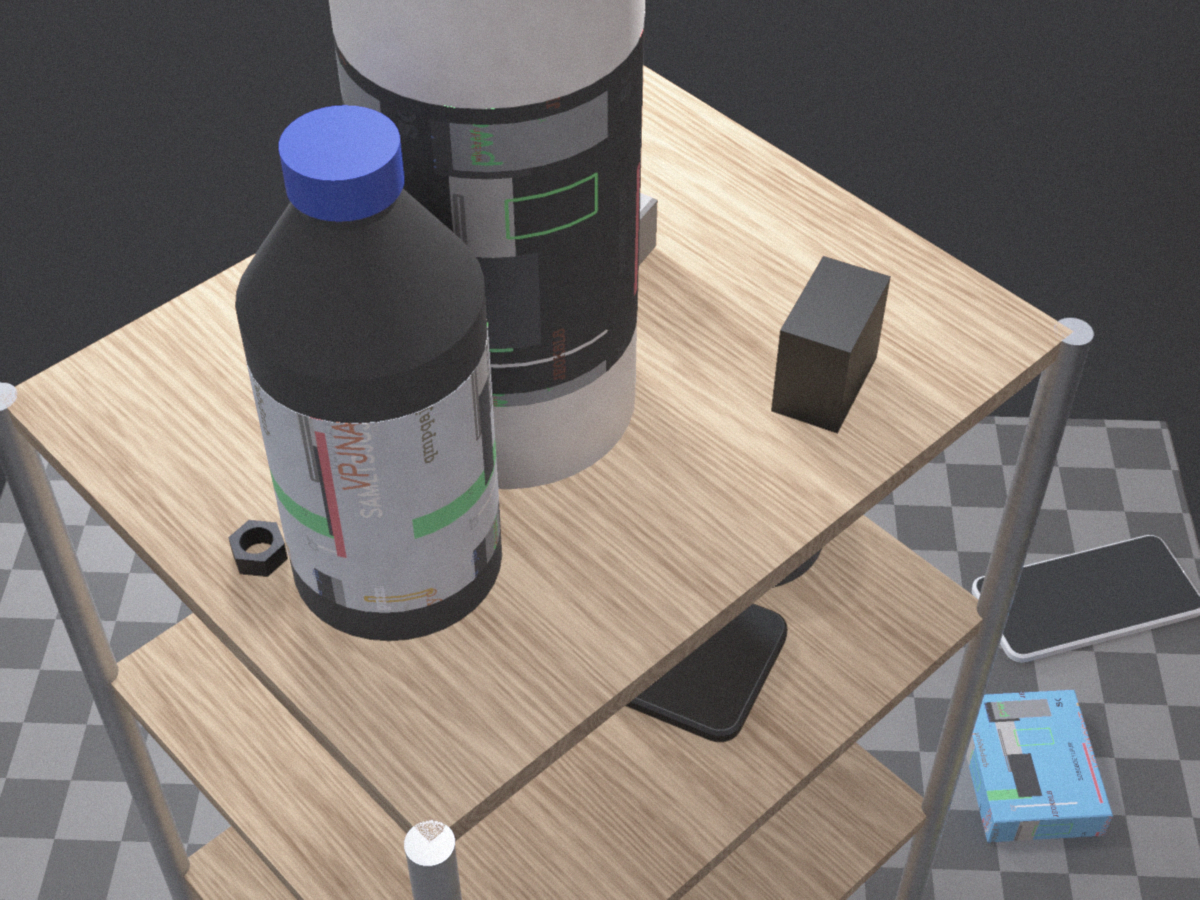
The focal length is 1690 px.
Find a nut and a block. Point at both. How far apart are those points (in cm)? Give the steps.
Nut: pixel (255, 537), depth ≈ 54.5 cm
Block: pixel (829, 343), depth ≈ 55.4 cm
Gap in the image plane ≈ 19.7 cm
Depth gap = 55.4 - 54.5 = 0.9 cm
Straight-line distance = √(gap in the image plane² + depth gap²) = √(19.7² + 0.9²) = 19.7 cm
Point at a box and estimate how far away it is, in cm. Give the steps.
Location: (1036, 769)
Edges: (1033, 692), (1042, 838)
Size in pixels = √((1042 - 1033)² + (838 - 692)²) = 146 px
Real size ≈ 9.6 cm
Depth = focal length · real size / size in pixels = 1690 · 9.6 / 146 = 111.1 cm
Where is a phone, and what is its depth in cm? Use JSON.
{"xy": [1095, 598], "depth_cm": 116.9}
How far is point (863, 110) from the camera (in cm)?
284.0
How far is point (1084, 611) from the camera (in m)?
1.162
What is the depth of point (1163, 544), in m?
1.201
